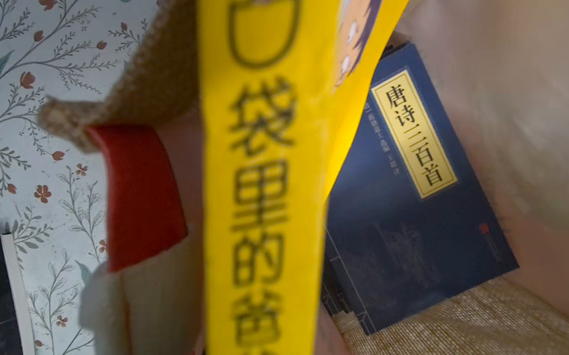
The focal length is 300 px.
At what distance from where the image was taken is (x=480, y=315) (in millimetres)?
239

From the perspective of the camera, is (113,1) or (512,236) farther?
(113,1)

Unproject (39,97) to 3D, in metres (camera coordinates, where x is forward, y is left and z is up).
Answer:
(0.267, 0.240, 0.073)

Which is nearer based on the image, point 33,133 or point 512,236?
point 512,236

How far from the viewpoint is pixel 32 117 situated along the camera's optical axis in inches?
10.56

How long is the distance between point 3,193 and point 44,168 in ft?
0.160

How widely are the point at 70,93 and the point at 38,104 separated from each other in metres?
0.033

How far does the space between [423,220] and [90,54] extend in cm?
32.3

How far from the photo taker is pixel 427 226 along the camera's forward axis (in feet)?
0.779

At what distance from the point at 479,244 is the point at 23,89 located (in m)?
0.414

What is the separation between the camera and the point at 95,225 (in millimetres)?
288

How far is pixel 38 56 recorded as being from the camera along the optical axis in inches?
10.36

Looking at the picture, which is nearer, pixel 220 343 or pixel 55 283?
pixel 220 343

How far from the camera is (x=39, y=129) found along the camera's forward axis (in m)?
0.270

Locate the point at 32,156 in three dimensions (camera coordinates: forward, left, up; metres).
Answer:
(0.273, 0.250, 0.019)

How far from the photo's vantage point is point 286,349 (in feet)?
0.179

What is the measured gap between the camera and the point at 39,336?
0.295m

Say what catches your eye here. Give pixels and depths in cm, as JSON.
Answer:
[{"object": "blue book", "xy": [417, 196], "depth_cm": 23.5}]
